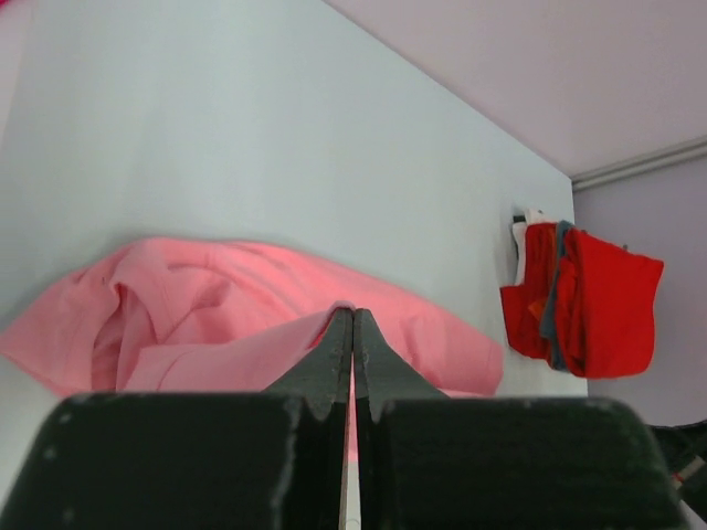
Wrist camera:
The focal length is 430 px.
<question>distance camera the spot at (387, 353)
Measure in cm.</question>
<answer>The spot at (387, 353) sits about 10.2 cm away.</answer>
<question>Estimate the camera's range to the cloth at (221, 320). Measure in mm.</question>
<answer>351 mm.</answer>
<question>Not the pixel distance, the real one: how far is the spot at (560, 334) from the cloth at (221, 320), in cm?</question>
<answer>The distance is about 47.9 cm.</answer>
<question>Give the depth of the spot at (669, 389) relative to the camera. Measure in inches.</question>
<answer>The camera is 29.3 in from the spot at (669, 389).</answer>
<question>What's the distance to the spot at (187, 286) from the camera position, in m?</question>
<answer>Depth: 0.343 m.</answer>
